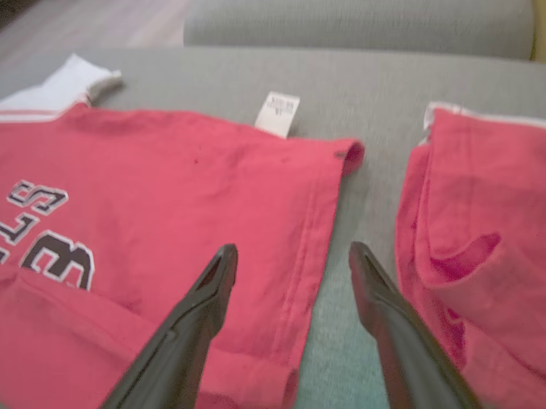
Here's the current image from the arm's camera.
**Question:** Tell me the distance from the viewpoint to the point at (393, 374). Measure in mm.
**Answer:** Its depth is about 65mm.

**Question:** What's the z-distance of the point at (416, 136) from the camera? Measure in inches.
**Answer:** About 8.2in.

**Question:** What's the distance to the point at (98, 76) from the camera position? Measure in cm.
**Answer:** Somewhere near 35.4cm.

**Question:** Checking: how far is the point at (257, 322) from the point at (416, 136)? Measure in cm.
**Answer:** Around 17.4cm, point to point.

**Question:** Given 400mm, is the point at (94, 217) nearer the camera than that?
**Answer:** Yes

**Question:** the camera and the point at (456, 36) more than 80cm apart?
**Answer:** No

